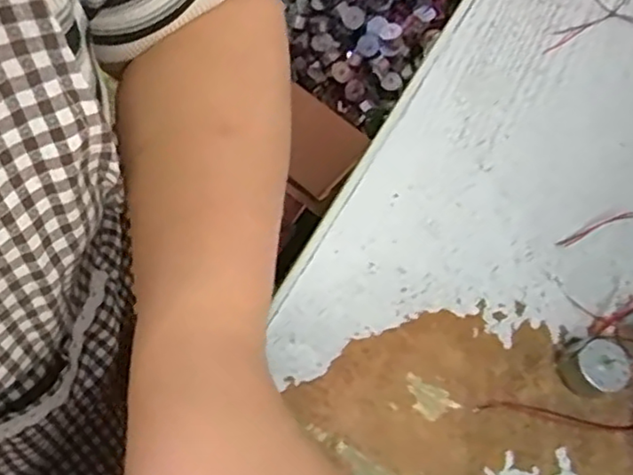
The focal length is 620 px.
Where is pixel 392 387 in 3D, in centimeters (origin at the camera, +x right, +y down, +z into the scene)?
(3.0, 6.5, 27.8)

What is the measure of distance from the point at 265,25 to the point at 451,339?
16.4 centimetres

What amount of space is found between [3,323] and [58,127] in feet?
0.27

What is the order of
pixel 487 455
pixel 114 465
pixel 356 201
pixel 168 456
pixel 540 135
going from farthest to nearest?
1. pixel 114 465
2. pixel 540 135
3. pixel 356 201
4. pixel 487 455
5. pixel 168 456

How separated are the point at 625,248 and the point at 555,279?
4.0cm

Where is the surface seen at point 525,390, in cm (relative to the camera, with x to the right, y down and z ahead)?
(8.7, 6.8, 29.4)

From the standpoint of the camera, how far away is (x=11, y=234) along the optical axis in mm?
197

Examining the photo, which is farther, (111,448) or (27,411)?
(111,448)

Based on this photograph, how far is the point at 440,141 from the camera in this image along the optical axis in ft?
1.10

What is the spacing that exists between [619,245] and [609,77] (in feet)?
0.32

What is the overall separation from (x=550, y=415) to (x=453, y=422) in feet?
0.14

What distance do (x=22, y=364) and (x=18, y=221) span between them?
0.07 metres

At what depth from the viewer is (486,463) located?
277 mm

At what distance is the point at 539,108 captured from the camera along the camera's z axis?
0.36 metres

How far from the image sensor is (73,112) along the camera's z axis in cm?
19.2

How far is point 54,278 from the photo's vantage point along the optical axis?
0.22m

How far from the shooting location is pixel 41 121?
0.614 ft

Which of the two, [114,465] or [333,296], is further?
[114,465]

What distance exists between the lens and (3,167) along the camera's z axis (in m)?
0.18

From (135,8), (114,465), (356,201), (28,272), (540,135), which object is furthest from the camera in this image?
(114,465)

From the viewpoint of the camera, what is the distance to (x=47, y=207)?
205 millimetres

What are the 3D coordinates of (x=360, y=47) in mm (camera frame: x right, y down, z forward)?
(41, -209, 739)

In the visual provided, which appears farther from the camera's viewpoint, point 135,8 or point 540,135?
point 540,135
